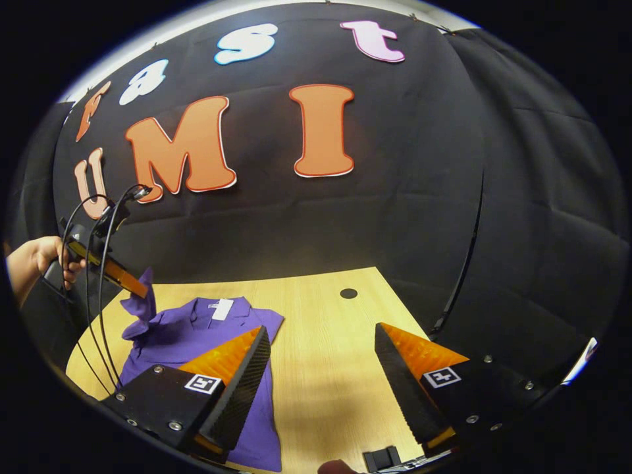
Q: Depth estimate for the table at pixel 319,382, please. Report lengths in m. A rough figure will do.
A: 0.31 metres
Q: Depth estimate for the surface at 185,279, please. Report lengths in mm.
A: 677 millimetres
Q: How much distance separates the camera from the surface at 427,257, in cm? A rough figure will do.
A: 69 centimetres
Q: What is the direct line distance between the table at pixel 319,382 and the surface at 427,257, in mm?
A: 591 millimetres
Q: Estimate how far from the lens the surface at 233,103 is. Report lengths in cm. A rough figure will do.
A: 39 centimetres
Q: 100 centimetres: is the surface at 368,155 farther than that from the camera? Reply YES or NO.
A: NO
